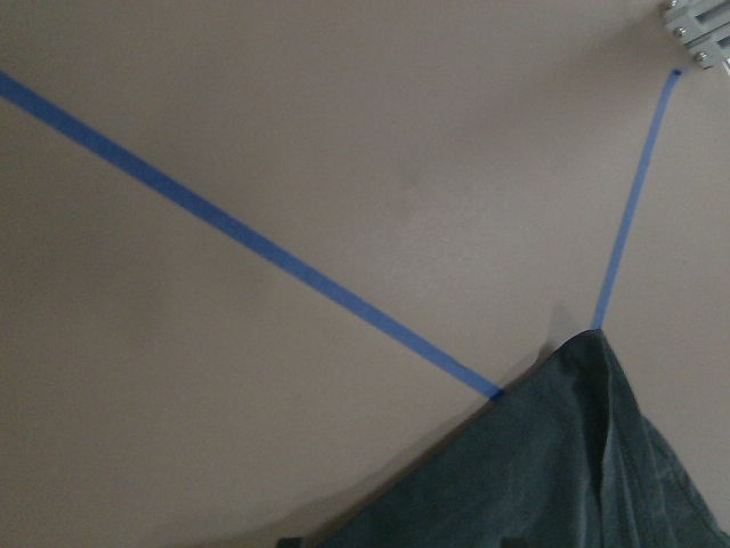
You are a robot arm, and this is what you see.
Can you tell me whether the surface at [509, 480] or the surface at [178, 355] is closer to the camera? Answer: surface at [178, 355]
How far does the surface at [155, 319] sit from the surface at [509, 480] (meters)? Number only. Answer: 0.225
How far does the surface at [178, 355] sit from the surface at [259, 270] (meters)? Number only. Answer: 0.058
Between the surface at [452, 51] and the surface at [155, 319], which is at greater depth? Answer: surface at [452, 51]
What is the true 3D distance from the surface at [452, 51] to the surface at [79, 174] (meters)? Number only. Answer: 0.242
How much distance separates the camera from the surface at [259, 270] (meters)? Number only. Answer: 0.275
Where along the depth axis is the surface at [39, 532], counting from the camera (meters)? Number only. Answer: 0.218
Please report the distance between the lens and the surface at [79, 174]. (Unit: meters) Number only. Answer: 0.243
